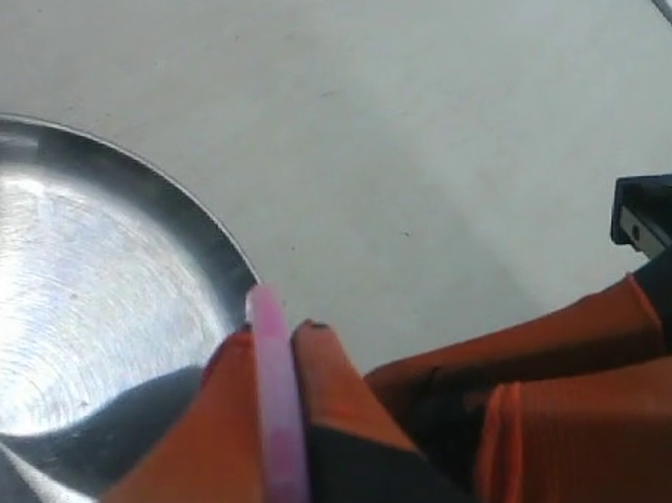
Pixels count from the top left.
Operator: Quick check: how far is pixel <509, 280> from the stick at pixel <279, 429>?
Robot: 375 mm.
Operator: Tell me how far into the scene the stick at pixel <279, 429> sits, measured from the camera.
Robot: 89 mm.
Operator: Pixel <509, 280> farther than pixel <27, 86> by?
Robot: 116 mm.
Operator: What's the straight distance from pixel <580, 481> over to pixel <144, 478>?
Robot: 110 mm.
